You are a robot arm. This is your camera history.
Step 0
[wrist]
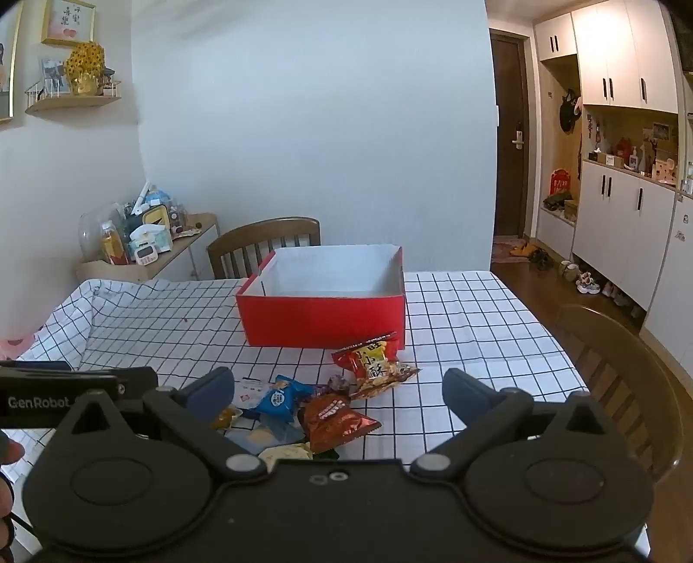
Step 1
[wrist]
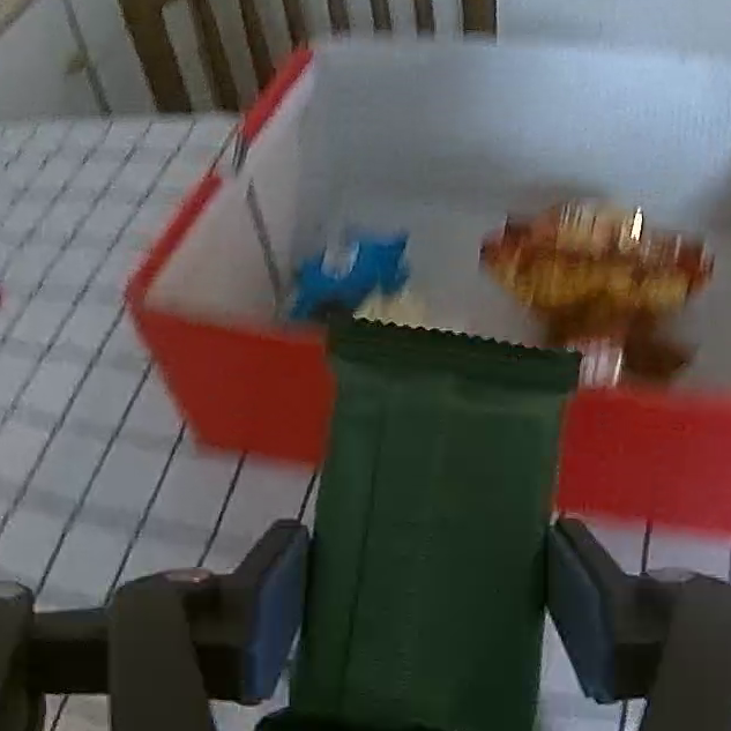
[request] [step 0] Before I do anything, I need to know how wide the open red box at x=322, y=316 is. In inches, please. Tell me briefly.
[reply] Looks like 10.9 in.
